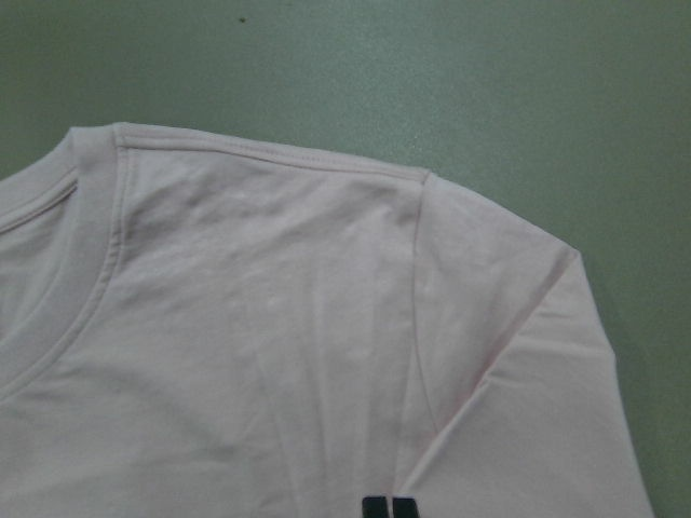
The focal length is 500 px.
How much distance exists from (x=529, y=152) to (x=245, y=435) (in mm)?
159

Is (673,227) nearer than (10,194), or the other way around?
(673,227)

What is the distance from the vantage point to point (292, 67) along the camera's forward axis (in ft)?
0.743

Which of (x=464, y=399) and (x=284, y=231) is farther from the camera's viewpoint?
(x=284, y=231)

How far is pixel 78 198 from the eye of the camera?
0.213 meters

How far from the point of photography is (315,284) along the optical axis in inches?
7.72

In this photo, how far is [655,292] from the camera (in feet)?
0.618

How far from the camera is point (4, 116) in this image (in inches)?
9.01

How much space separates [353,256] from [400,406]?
0.195ft

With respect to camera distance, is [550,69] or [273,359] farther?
[550,69]

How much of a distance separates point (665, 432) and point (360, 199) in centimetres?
14.0

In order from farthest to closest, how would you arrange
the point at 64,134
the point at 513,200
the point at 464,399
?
the point at 64,134 > the point at 513,200 > the point at 464,399

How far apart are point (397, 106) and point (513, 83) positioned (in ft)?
0.167

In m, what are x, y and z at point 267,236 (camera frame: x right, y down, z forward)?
(-0.032, -0.008, 0.203)

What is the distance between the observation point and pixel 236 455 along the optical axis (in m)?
0.180

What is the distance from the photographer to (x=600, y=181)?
0.202m

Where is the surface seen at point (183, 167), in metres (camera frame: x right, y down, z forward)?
(-0.070, -0.038, 0.214)

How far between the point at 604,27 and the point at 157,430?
251mm

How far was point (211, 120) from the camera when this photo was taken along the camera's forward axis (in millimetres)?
222

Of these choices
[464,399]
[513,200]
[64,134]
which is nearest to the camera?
[464,399]

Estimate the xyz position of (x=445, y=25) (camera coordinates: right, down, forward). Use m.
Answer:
(0.045, -0.106, 0.227)

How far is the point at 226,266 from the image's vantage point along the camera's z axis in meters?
0.201

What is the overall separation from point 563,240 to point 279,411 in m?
0.128
